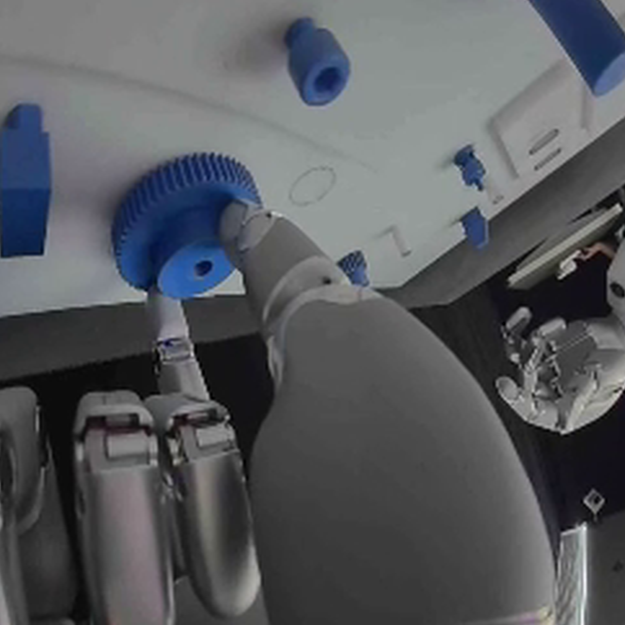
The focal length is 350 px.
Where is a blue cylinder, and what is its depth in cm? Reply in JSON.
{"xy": [316, 60], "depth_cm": 6.4}
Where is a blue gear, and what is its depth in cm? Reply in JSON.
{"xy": [166, 231], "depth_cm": 12.3}
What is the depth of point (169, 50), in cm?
6.3
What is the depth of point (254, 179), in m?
0.13
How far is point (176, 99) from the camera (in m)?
0.09
